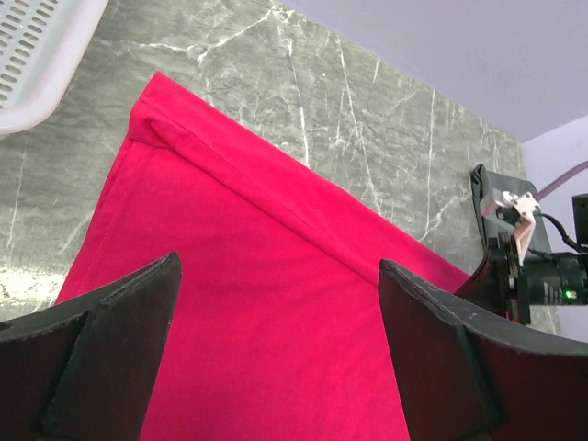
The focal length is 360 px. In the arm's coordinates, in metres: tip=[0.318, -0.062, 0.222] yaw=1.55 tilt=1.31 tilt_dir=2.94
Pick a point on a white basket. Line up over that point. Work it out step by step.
White basket: pixel (46, 34)
Spot straight below the gripper: (155, 315)
Offset right in the image ≈ -0.133 m
Offset up in the image ≈ 0.232 m
Image right, in the arm's axes = (cos(yaw), sin(yaw)) = (cos(1.55), sin(1.55)) = (0.021, 1.000)
Image up, in the arm's axes = (-sin(yaw), cos(yaw)) = (-1.000, 0.021)
Move = offset right × image right + offset up × image up = -0.133 × (0.021, 1.000) + 0.232 × (-1.000, 0.021) = (-0.235, -0.128) m
Goal = tip + move = (0.318, -0.062) + (-0.235, -0.128) = (0.083, -0.190) m
Distance to move = √((-0.235)² + (-0.128)²) = 0.268 m
Lined up before moving (within 0.02 m)? 0.268 ≥ 0.02, so no
